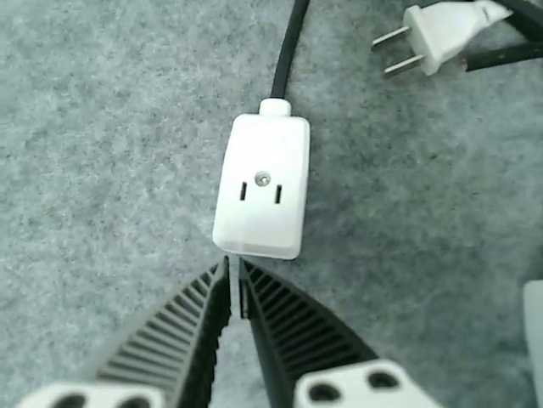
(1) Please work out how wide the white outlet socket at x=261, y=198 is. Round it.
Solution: 3 centimetres
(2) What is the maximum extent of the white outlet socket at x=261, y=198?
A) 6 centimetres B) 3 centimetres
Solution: A)
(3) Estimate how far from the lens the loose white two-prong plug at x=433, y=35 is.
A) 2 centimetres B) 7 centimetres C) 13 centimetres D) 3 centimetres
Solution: C)
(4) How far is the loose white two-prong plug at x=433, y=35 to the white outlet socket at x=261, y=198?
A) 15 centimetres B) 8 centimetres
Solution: B)
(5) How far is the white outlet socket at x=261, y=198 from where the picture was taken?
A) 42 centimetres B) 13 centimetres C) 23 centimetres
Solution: B)
